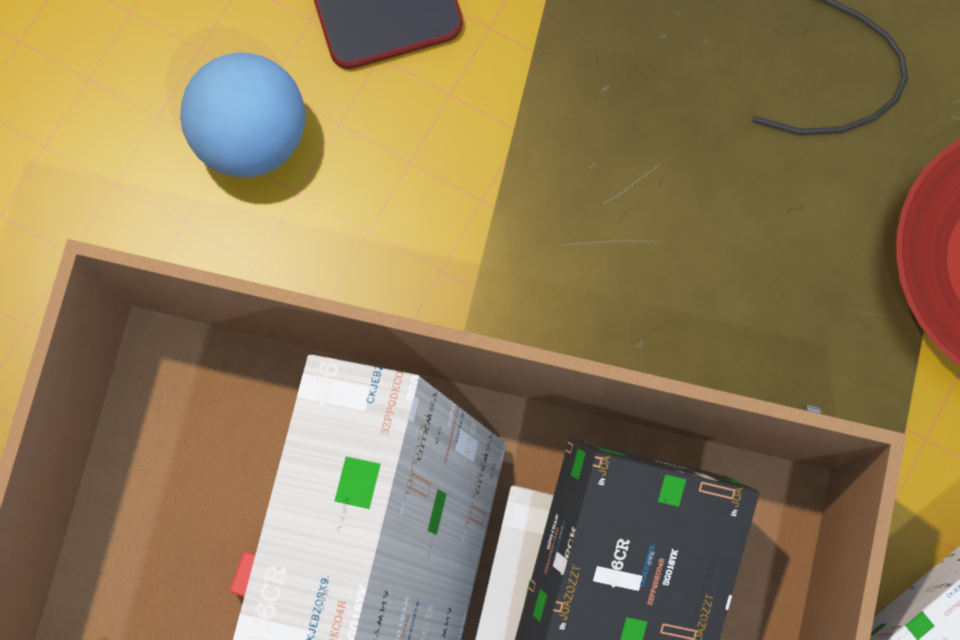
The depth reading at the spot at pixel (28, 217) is 0.827 m.
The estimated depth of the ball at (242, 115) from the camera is 0.772 m.
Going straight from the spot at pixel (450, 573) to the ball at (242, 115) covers 0.258 m.
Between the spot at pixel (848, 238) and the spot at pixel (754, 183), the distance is 0.060 m.
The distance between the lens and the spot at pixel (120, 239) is 0.825 m.
